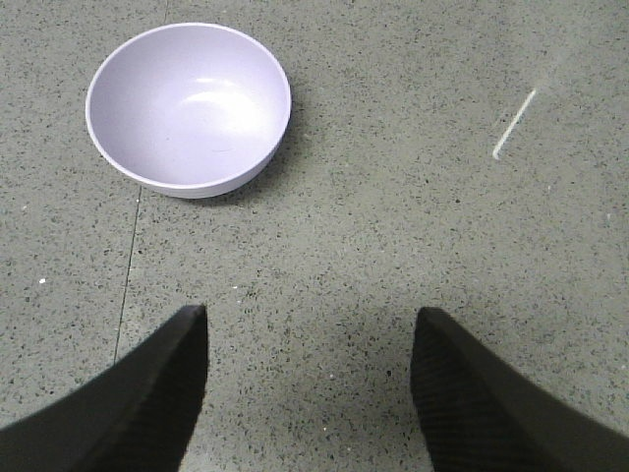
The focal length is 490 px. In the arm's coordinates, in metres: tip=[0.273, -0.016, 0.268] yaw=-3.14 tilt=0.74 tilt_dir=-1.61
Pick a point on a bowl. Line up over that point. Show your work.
Bowl: pixel (189, 102)
Going straight down, the gripper lands at: (291, 383)
Offset right in the image ≈ -0.085 m
Offset up in the image ≈ 0.202 m
Image right, in the arm's axes = (cos(yaw), sin(yaw)) = (cos(-3.14), sin(-3.14)) = (-1.000, -0.002)
Image up, in the arm's axes = (-sin(yaw), cos(yaw)) = (0.002, -1.000)
Move = offset right × image right + offset up × image up = -0.085 × (-1.000, -0.002) + 0.202 × (0.002, -1.000) = (0.085, -0.202) m
Target = tip + move = (0.273, -0.016) + (0.085, -0.202) = (0.358, -0.218) m
Distance to move = √(0.085² + (-0.202)²) = 0.219 m
Already lined up (within 0.02 m)? 0.219 ≥ 0.02, so no
